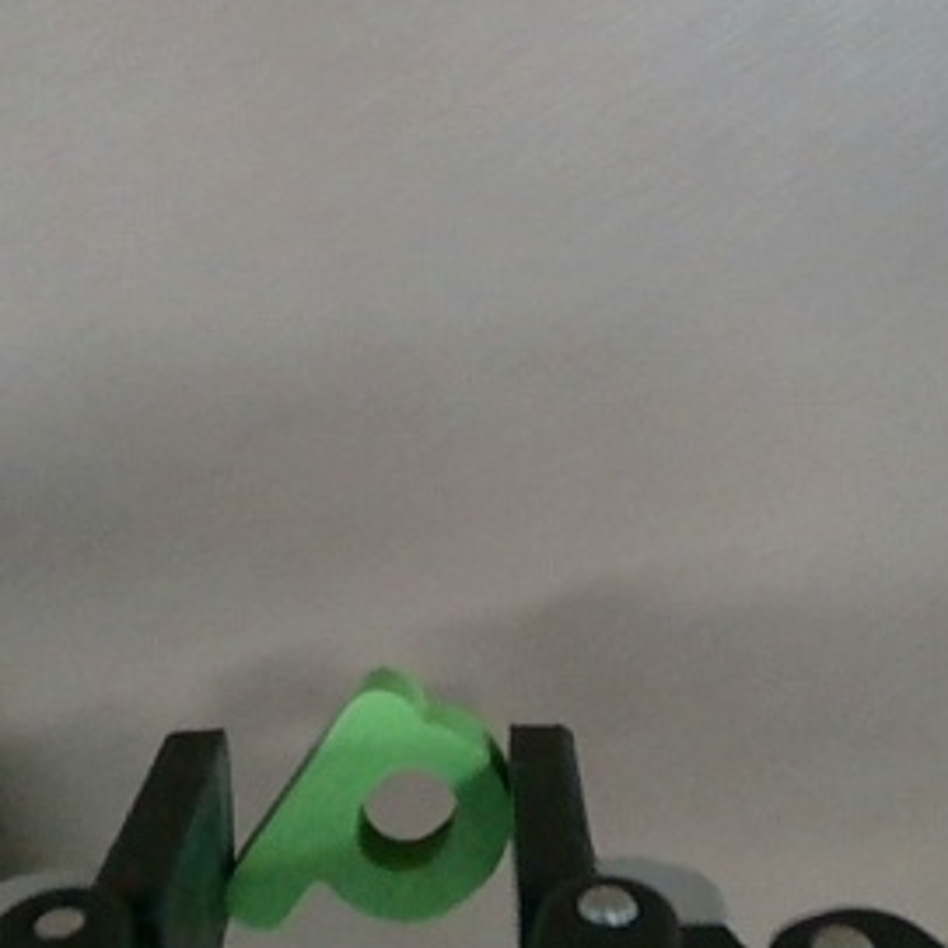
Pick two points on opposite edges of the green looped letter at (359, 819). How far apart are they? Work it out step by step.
Real size ≈ 2.3 cm
Endpoints: (295, 774), (466, 895)
Apparent size = √((466 - 295)² + (895 - 774)²) = 209 px
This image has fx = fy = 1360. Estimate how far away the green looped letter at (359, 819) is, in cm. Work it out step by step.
Depth = focal length × real size / apparent size = 1360 × 2.3 / 209 = 15.0 cm
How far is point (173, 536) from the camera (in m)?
0.197
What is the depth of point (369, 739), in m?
0.146
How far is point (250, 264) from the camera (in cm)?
19.4
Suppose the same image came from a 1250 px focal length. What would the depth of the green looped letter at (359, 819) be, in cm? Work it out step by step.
Depth = focal length × real size / apparent size = 1250 × 2.3 / 209 = 13.8 cm
